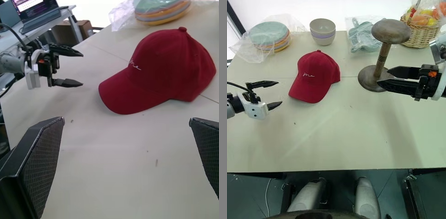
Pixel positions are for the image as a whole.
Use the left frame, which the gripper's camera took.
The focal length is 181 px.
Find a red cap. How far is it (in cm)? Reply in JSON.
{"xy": [160, 75], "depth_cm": 34.7}
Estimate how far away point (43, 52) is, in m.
0.411
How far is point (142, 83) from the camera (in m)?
0.376
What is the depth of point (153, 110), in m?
0.364
